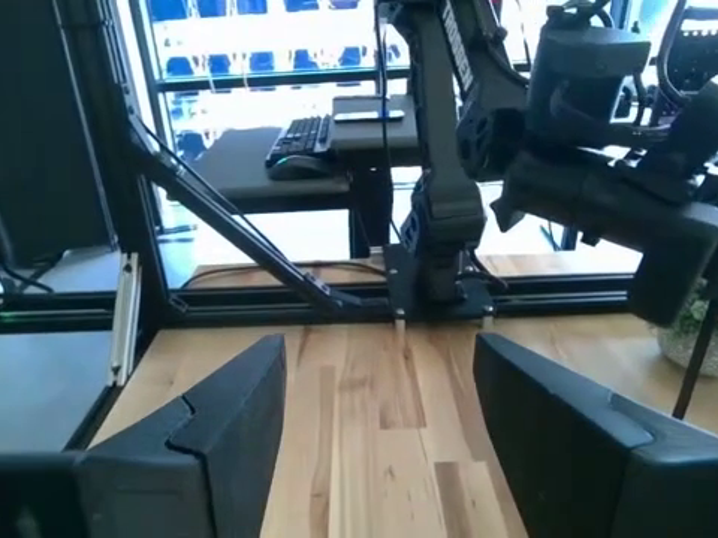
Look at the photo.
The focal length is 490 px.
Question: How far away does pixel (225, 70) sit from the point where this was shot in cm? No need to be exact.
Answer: Maybe 316 centimeters.

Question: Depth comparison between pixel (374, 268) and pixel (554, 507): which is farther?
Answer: It's pixel (374, 268).

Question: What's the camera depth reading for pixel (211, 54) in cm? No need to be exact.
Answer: 311 centimeters, roughly.

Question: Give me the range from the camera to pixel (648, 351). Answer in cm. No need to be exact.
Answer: Around 54 centimeters.

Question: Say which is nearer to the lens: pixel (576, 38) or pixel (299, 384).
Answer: Pixel (576, 38) is in front.

